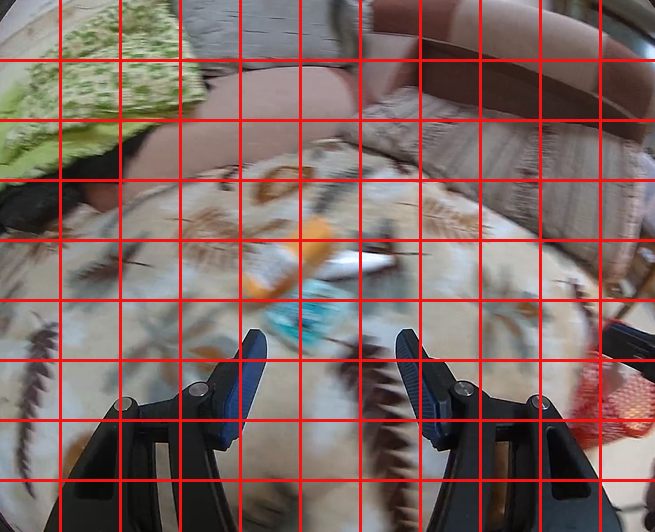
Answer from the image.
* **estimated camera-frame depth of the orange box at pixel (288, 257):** 10 inches
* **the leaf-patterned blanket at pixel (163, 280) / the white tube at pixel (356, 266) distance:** 9 inches
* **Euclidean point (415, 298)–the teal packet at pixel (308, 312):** 5 inches
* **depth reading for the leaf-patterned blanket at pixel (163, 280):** 11 inches
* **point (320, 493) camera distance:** 6 inches
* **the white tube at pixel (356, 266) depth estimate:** 13 inches
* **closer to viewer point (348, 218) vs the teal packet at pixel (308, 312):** the teal packet at pixel (308, 312)
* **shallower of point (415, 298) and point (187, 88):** point (415, 298)
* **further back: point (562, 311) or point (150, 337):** point (562, 311)
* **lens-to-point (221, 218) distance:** 15 inches
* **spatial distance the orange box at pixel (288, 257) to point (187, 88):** 17 inches
